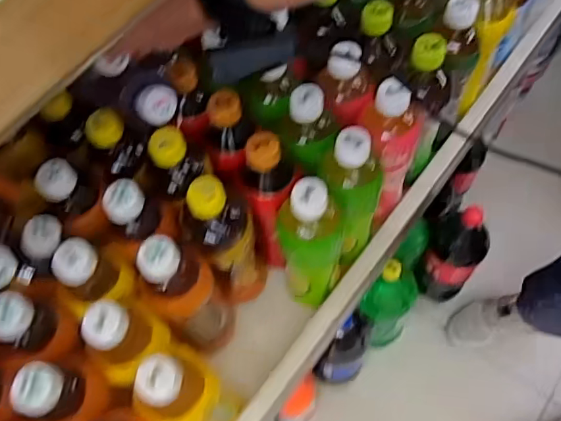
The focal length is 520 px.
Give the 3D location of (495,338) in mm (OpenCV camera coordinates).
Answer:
(419, 250, 1016)

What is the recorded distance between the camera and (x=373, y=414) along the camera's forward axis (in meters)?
1.068

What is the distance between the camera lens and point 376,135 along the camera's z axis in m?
0.517

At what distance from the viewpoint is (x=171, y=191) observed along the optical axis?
501mm

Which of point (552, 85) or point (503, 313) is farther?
point (552, 85)

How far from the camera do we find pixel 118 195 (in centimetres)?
44.6

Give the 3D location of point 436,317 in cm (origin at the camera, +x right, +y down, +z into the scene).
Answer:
(32.1, 22.1, 107.4)

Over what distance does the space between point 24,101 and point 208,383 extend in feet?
0.822

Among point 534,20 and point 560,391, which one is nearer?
point 534,20

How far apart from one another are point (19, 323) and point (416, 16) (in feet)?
1.662

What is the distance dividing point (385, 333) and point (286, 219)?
25.90 inches

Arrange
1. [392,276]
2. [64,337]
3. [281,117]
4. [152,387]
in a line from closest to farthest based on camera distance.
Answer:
[152,387]
[64,337]
[281,117]
[392,276]

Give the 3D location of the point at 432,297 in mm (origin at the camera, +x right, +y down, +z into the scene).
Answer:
(318, 183, 1093)

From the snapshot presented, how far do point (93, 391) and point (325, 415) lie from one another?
72.8 cm

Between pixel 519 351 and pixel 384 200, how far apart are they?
61.6cm

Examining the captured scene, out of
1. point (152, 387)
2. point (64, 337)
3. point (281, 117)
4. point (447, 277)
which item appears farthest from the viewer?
point (447, 277)

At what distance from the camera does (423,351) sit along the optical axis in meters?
1.043

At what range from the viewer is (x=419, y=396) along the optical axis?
1.064 meters

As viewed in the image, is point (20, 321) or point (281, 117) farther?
point (281, 117)

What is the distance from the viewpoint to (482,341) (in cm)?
102.4

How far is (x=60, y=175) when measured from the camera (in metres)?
0.464

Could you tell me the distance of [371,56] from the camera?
57.1cm

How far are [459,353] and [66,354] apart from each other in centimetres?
82.2
